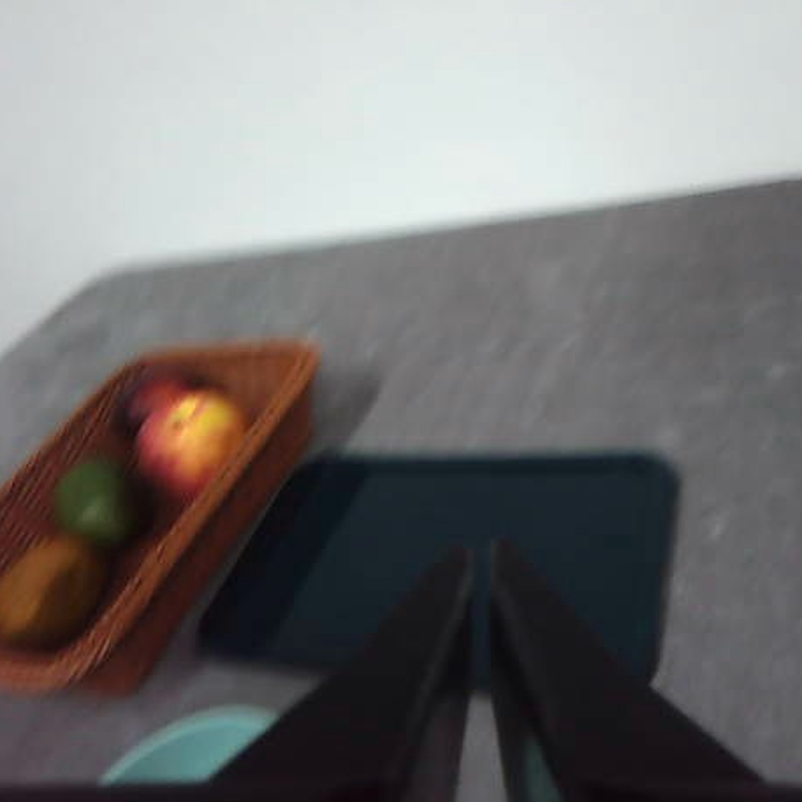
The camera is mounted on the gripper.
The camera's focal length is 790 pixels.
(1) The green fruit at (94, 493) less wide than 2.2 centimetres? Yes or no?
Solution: No
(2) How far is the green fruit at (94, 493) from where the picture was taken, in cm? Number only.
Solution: 52.1
